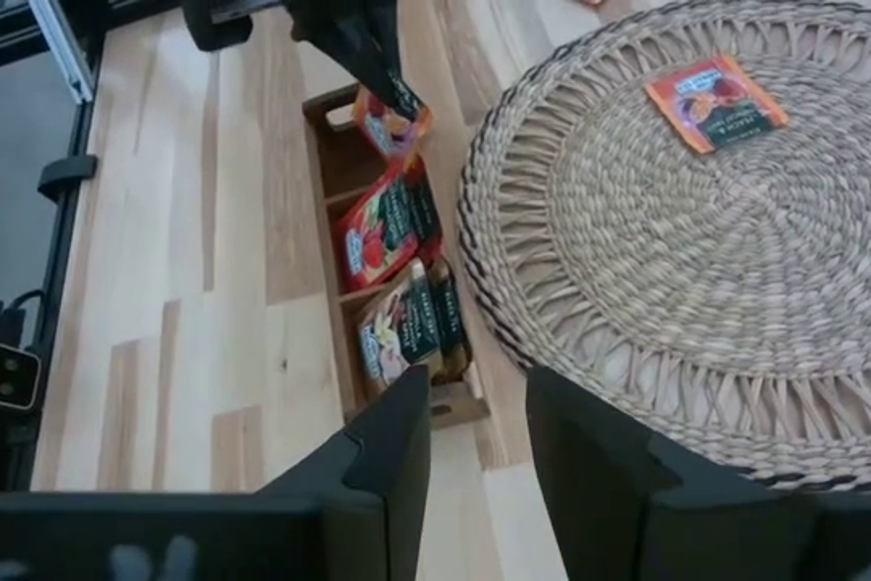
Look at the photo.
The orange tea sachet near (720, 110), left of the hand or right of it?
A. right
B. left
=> A
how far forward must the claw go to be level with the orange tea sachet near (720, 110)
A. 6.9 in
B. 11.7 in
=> B
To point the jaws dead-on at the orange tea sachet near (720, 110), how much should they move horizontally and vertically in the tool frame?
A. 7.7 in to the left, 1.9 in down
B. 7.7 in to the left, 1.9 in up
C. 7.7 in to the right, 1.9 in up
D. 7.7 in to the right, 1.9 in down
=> C
